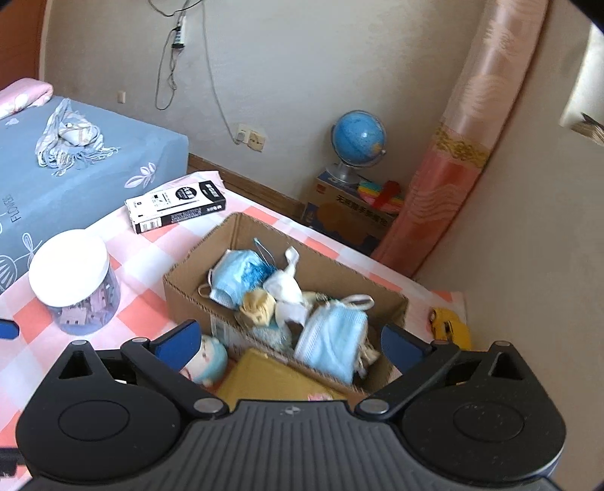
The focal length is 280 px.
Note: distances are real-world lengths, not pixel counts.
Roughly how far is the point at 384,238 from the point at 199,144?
1141mm

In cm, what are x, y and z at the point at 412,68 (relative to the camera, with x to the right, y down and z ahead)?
(45.4, -72.4, 82.8)

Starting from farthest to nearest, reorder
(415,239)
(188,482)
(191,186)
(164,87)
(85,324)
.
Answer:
(164,87), (415,239), (191,186), (85,324), (188,482)

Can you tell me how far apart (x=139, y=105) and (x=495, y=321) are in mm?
2032

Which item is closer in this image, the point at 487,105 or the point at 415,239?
the point at 487,105

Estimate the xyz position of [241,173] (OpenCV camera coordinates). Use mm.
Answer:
(-280, -453, 1449)

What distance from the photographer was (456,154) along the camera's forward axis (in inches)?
23.77

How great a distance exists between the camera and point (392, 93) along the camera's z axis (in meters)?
0.922

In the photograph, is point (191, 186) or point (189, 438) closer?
point (189, 438)

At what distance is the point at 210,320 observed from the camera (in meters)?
0.238

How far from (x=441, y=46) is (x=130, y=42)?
177.5 centimetres

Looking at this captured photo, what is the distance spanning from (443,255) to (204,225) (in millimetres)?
610

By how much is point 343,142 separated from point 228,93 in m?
0.694

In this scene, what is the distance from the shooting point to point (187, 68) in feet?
3.874

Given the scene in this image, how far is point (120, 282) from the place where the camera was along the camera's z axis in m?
0.302

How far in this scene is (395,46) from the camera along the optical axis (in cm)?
79.8

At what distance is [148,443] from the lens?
0.136ft

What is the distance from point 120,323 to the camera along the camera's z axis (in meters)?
0.266

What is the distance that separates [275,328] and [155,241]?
219mm

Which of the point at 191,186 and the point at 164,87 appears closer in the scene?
the point at 191,186

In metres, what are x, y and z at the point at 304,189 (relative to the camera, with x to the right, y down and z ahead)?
(0.050, -0.334, 1.338)

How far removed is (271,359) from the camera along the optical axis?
22.4 centimetres

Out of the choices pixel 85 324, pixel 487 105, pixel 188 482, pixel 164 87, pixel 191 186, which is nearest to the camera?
pixel 188 482
